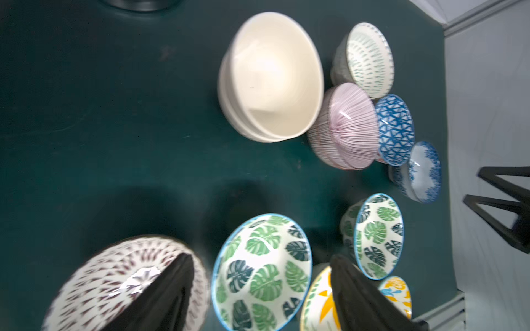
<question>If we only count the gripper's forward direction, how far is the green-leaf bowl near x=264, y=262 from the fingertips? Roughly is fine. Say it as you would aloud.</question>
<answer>one hundred four millimetres</answer>
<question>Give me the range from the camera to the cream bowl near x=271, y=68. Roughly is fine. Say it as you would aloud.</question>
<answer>two hundred two millimetres</answer>
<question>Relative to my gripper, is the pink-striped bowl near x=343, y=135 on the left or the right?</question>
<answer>right</answer>
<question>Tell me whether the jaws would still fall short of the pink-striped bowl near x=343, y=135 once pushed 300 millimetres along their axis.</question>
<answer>no</answer>
